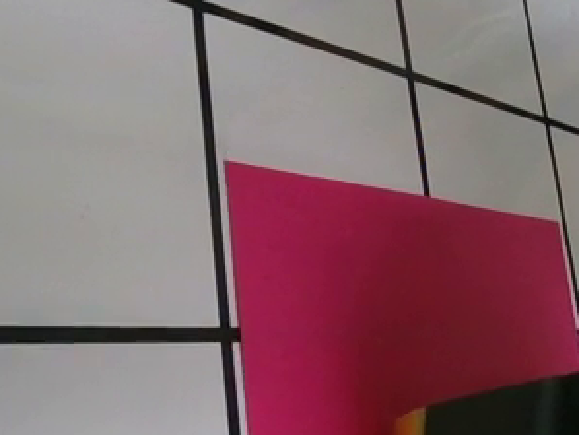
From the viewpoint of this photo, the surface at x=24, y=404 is 17 cm away.
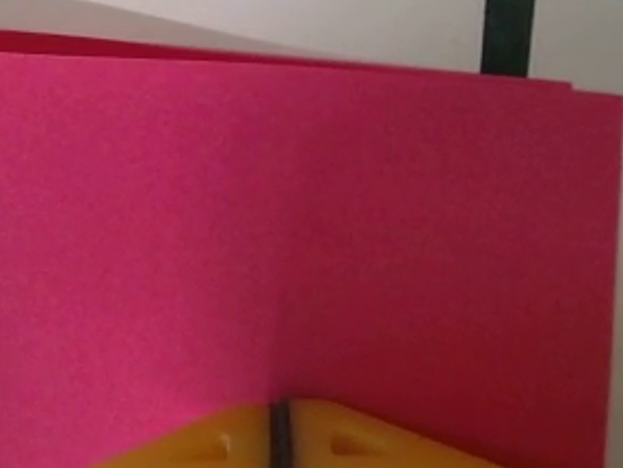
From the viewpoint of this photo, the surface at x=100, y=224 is 10 cm away.
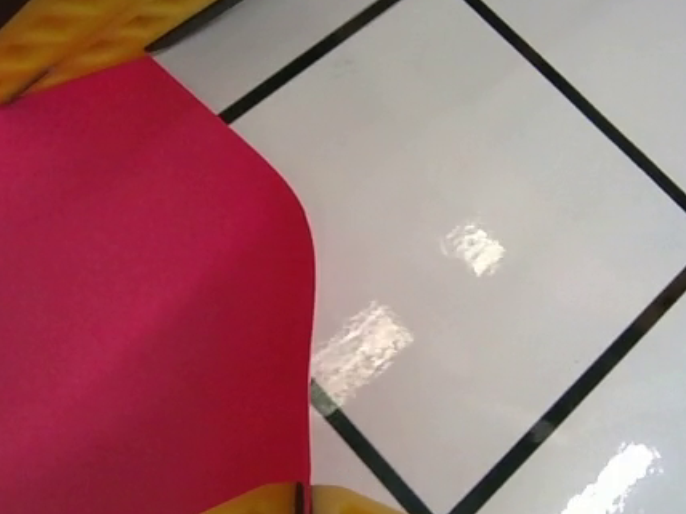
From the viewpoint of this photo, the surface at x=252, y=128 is 15 cm away.
